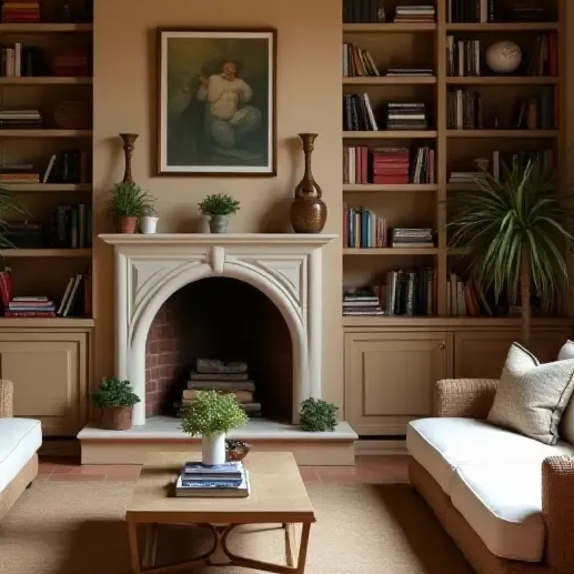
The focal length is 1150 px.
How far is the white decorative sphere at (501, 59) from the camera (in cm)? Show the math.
Opposite edges: (484, 57), (522, 57)
Actual size ~ 24.4 cm
Size in pixels = 522 - 484 = 38 px
Distance = focal length * actual size / size in pixels = 1150 * 24.4 / 38 = 738.4 cm
